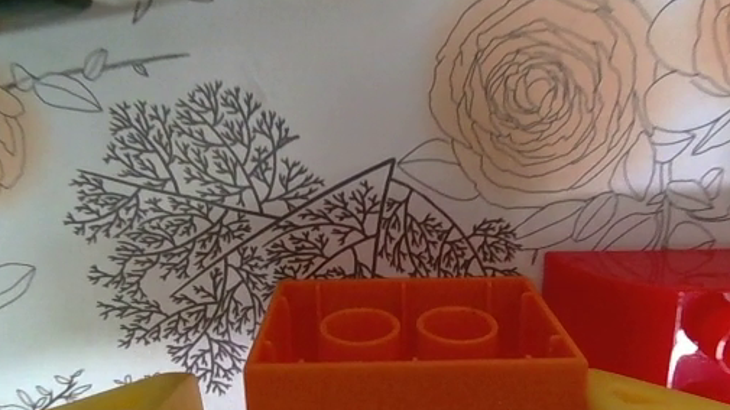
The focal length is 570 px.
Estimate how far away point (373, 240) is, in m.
0.11
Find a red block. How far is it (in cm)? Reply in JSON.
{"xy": [688, 312], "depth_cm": 8.9}
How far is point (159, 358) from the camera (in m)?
0.11
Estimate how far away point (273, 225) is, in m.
0.10
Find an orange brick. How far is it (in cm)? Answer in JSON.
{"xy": [417, 384], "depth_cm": 7.7}
